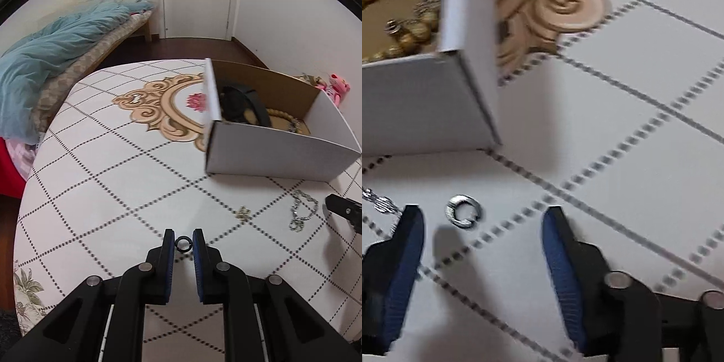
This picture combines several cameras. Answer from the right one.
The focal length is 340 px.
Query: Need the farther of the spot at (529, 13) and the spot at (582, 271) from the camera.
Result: spot at (529, 13)
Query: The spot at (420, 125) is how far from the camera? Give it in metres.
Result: 0.12
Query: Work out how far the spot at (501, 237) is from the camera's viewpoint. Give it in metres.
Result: 0.14
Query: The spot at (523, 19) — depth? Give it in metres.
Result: 0.16
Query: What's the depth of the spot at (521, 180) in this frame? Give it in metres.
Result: 0.14
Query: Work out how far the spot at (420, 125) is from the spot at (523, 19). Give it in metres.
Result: 0.09
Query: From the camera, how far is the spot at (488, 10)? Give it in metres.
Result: 0.13
